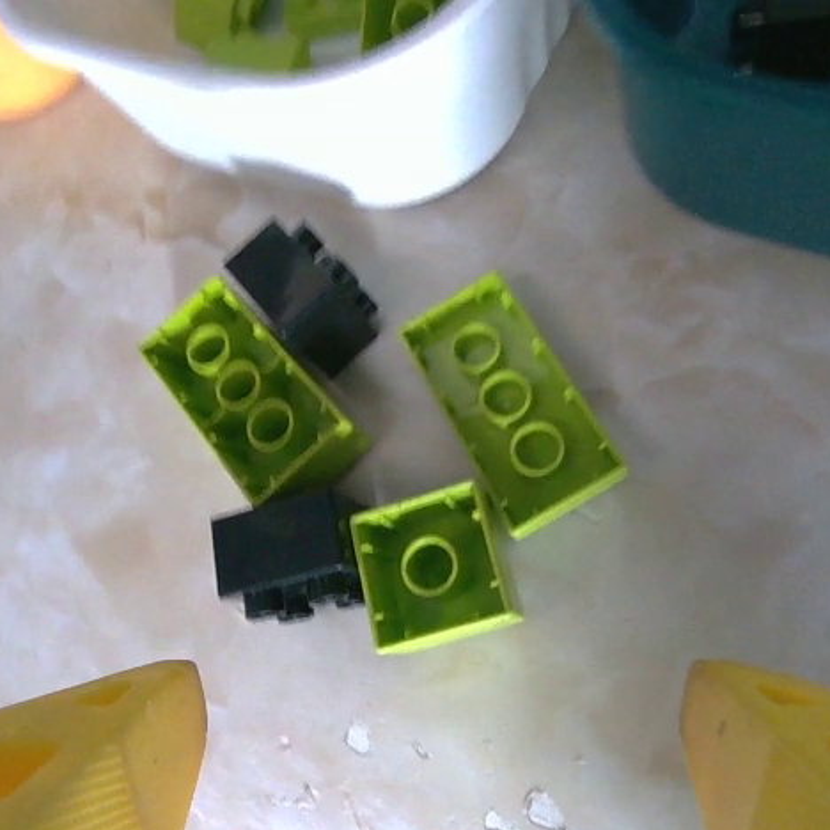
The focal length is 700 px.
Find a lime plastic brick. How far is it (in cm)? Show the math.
Location: (437, 586)
Edge pixels: (411, 499), (452, 641)
Apparent size = √((452 − 411)² + (641 − 499)²) = 148 px
Real size ≈ 3.3 cm
Distance from the camera = focal length × real size / apparent size = 700 × 3.3 / 148 = 15.6 cm
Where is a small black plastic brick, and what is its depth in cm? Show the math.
Location: (311, 297)
Edge pixels: (254, 237), (359, 353)
Apparent size = √((359 − 254)² + (353 − 237)²) = 156 px
Real size ≈ 4.2 cm
Distance from the camera = focal length × real size / apparent size = 700 × 4.2 / 156 = 18.8 cm
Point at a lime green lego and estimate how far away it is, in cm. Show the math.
Location: (543, 456)
Edge pixels: (460, 435), (564, 371)
Apparent size = √((564 − 460)² + (435 − 371)²) = 122 px
Real size ≈ 3.0 cm
Distance from the camera = focal length × real size / apparent size = 700 × 3.0 / 122 = 17.2 cm
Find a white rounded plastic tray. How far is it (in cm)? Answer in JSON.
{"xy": [401, 123], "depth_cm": 16.8}
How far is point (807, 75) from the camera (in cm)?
17.7
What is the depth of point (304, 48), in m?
0.203
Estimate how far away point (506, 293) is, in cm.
18.1
